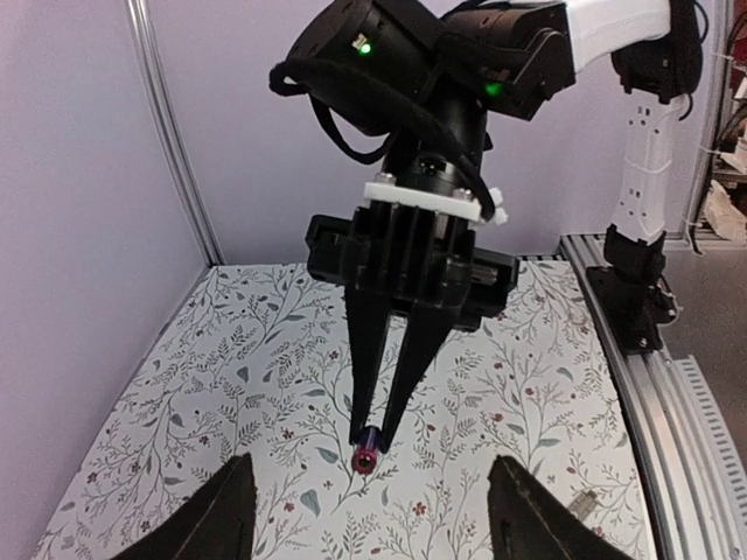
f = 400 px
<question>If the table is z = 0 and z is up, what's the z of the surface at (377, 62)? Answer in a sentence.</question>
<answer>Its height is 0.385 metres.</answer>
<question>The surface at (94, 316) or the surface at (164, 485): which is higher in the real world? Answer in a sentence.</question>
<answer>The surface at (94, 316) is higher.</answer>
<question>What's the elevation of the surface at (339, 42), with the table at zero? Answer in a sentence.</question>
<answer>It's 0.397 metres up.</answer>
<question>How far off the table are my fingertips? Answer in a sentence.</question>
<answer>The drop is 0.306 metres.</answer>
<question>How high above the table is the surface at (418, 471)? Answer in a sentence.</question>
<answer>Its height is 0.000 metres.</answer>
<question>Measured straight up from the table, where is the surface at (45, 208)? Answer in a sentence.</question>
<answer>Its height is 0.294 metres.</answer>
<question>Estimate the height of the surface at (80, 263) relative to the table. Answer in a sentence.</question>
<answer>Its height is 0.192 metres.</answer>
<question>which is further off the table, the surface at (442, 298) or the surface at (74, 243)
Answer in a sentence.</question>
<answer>The surface at (442, 298) is higher.</answer>
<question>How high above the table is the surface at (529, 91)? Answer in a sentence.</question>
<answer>Its height is 0.361 metres.</answer>
